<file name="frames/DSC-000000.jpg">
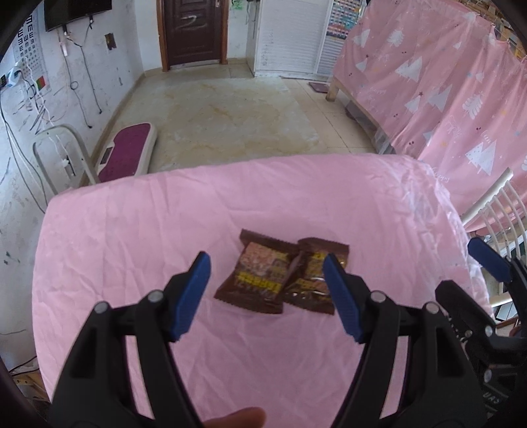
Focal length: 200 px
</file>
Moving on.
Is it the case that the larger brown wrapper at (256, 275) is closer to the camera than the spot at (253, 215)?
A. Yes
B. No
A
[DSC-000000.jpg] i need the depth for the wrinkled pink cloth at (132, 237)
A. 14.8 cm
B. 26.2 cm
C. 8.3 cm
A
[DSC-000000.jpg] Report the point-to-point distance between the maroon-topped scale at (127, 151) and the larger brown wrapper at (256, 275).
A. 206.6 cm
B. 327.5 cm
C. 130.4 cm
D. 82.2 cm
C
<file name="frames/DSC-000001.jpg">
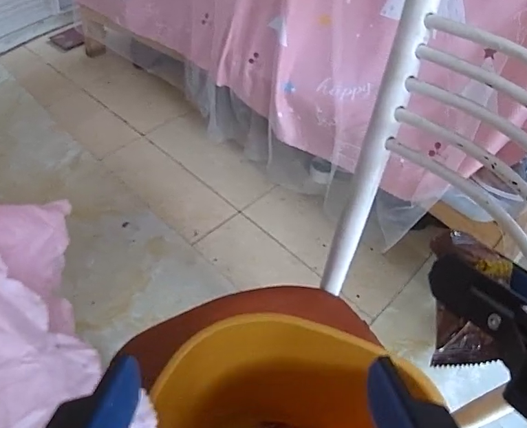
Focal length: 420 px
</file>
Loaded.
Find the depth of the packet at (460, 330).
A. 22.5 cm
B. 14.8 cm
B
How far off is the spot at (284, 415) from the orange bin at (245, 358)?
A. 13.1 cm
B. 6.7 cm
A
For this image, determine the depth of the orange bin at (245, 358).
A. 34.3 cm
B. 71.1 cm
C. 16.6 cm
A
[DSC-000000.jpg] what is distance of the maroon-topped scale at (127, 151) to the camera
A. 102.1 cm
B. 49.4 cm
A
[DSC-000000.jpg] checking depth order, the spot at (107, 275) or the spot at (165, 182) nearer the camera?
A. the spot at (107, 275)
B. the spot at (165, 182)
A
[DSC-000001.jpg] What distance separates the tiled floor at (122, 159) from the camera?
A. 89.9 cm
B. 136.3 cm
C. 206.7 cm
B
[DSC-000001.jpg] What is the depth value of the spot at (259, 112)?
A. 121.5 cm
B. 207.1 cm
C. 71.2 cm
A
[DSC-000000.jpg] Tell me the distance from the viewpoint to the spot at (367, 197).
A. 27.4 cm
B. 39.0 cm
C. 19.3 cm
C
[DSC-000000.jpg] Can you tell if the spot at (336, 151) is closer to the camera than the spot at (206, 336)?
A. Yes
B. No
B
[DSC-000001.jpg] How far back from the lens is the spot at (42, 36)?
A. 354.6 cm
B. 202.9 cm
B
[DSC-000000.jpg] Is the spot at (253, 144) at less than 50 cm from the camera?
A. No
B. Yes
A
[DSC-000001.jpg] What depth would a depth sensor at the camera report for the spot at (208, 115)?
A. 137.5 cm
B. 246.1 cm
A
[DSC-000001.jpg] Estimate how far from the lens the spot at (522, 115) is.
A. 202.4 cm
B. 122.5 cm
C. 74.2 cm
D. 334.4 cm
C
